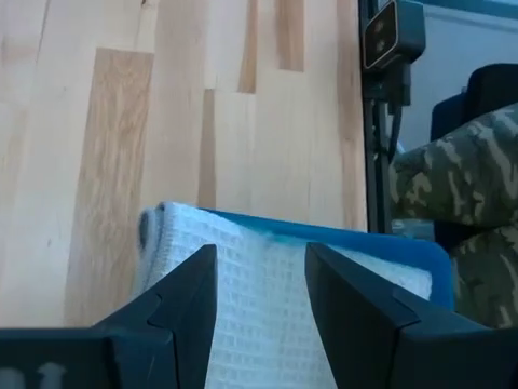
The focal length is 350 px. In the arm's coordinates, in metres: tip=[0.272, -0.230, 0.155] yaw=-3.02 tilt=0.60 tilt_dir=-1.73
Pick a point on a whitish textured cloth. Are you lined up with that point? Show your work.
Whitish textured cloth: at (266, 354)
Spot straight below the gripper: (201, 271)
Gap right in the picture ≈ 0.032 m
Gap up in the picture ≈ -0.049 m
Picture right, in the arm's axes = (cos(yaw), sin(yaw)) = (cos(-3.02), sin(-3.02)) = (-0.993, -0.121)
Picture up, in the arm's axes = (-sin(yaw), cos(yaw)) = (0.121, -0.993)
Move = gap right × picture right + gap up × picture up = 0.032 × (-0.993, -0.121) + (-0.049) × (0.121, -0.993) = (-0.038, 0.045) m
New position = tip + move = (0.272, -0.230) + (-0.038, 0.045) = (0.234, -0.185) m
Distance to move = √((-0.038)² + 0.045²) = 0.059 m
Lined up (within 0.02 m)? 0.059 ≥ 0.02, so no
